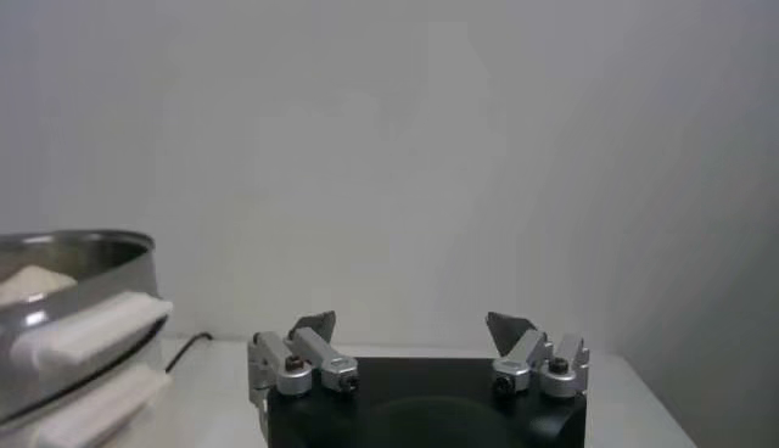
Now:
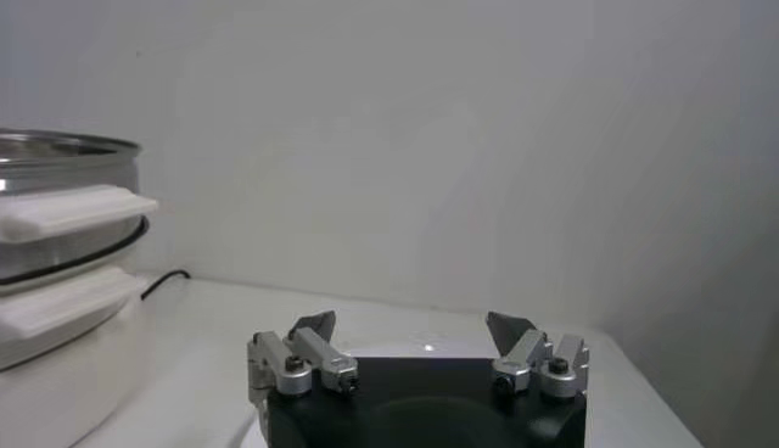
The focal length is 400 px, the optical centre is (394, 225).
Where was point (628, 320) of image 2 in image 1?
[641, 341]
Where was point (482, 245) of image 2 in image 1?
[487, 281]
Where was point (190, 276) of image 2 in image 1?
[213, 338]
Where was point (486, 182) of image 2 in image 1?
[483, 221]
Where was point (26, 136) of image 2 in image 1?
[53, 238]
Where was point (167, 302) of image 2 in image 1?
[193, 368]
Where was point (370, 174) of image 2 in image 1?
[372, 226]
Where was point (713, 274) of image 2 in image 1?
[720, 288]
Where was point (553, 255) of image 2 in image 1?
[557, 284]
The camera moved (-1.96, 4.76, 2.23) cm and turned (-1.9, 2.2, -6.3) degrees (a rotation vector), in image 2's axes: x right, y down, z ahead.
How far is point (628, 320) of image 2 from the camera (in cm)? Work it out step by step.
Match in image 1: (641, 341)
Lens distortion: small
Without the rotation = (641, 341) rotated by (1.9, -2.2, 6.3) degrees = (605, 349)
Parallax in y = 349 − 320 = 29 px
Pixels from centre = 349 − 225 = 124 px
Depth = (focal length × move down − pixels from centre × move ahead) ÷ parallax = (400 × 4.76 − 124 × 2.23) ÷ 29 = (1904 − 276.52) ÷ 29 = 1627.48 ÷ 29 = 56.1 cm
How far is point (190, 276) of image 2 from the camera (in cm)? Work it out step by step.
Match in image 1: (213, 338)
Lens distortion: small
Without the rotation = (213, 338) rotated by (1.9, -2.2, 6.3) degrees = (185, 304)
Parallax in y = 304 − 276 = 28 px
Pixels from centre = 304 − 225 = 79 px
Depth = (focal length × move down − pixels from centre × move ahead) ÷ parallax = (400 × 4.76 − 79 × 2.23) ÷ 28 = (1904 − 176.17) ÷ 28 = 1727.83 ÷ 28 = 61.7 cm
